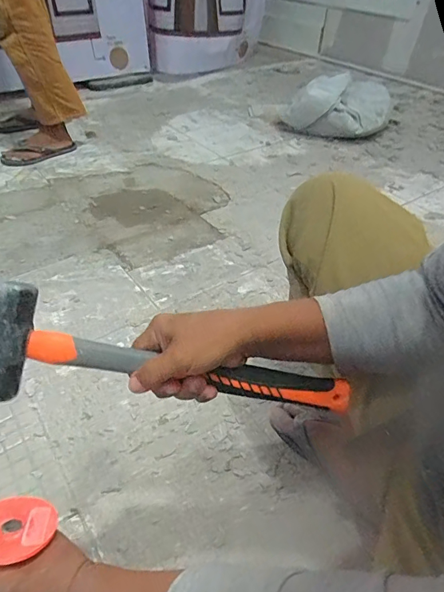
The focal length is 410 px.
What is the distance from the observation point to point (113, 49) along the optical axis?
90.53 inches

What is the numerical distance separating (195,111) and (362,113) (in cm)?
79.3

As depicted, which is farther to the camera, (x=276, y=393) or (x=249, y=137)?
(x=249, y=137)

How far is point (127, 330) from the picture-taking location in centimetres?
86.7

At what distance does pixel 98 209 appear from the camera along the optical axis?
126.0 cm

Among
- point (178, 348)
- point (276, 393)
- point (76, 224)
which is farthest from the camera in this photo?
point (76, 224)

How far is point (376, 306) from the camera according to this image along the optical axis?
0.40m

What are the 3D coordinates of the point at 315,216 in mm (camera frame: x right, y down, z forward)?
(120, -103, 533)

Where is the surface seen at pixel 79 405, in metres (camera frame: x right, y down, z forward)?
(-0.251, 0.194, 0.734)

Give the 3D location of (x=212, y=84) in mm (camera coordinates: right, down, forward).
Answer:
(-54, -1215, 2385)

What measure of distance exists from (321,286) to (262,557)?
376 millimetres

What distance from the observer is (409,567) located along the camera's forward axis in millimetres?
315

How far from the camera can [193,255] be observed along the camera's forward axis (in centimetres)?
108.8

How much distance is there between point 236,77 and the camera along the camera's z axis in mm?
2553

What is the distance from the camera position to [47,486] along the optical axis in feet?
2.04

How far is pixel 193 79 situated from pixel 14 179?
1465 millimetres

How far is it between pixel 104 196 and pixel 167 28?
5.301 ft

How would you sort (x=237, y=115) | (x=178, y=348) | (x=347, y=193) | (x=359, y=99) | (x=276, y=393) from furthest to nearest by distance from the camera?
(x=237, y=115)
(x=359, y=99)
(x=347, y=193)
(x=276, y=393)
(x=178, y=348)

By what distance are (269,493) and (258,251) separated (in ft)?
2.12

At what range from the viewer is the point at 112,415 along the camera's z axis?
2.366ft

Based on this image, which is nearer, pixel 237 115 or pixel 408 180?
pixel 408 180

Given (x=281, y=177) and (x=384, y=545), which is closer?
(x=384, y=545)

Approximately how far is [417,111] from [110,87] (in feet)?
5.34
